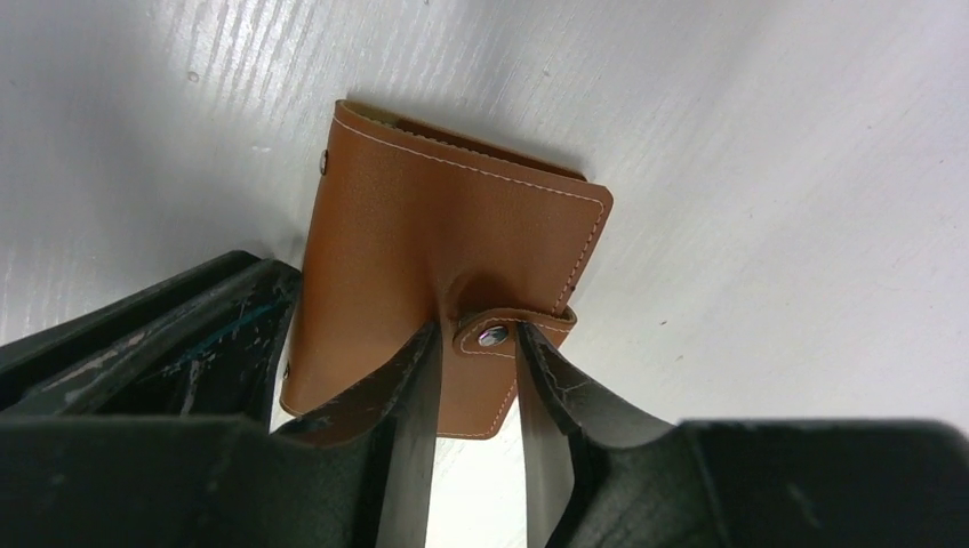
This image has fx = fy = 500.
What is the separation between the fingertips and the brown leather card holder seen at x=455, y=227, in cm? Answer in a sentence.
The gap from the gripper tips to the brown leather card holder seen at x=455, y=227 is around 3.4 cm.
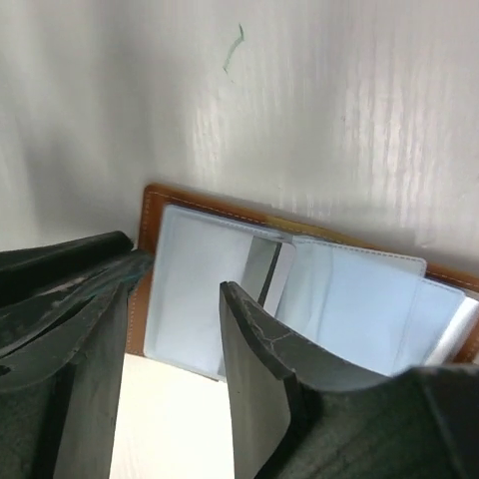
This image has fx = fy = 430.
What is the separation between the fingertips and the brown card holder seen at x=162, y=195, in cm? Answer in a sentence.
The gap from the gripper tips to the brown card holder seen at x=162, y=195 is around 6.7 cm.
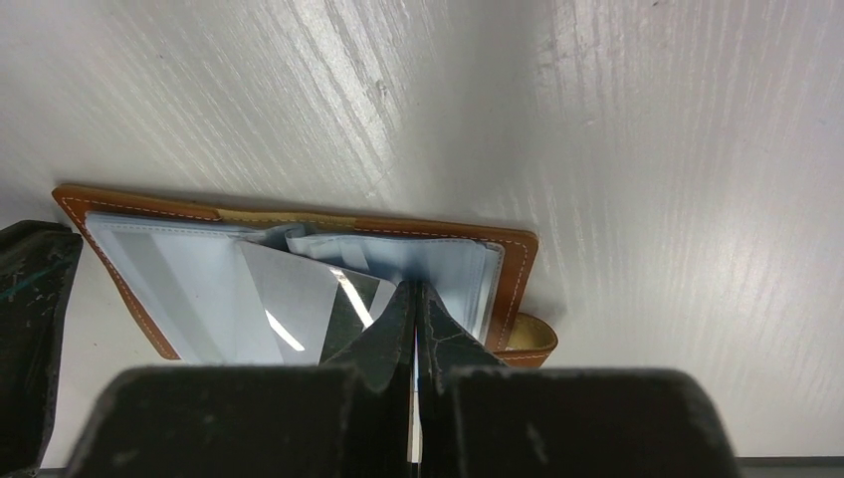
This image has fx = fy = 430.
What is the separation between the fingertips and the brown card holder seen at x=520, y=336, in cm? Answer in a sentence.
The gap from the gripper tips to the brown card holder seen at x=520, y=336 is around 5.5 cm.
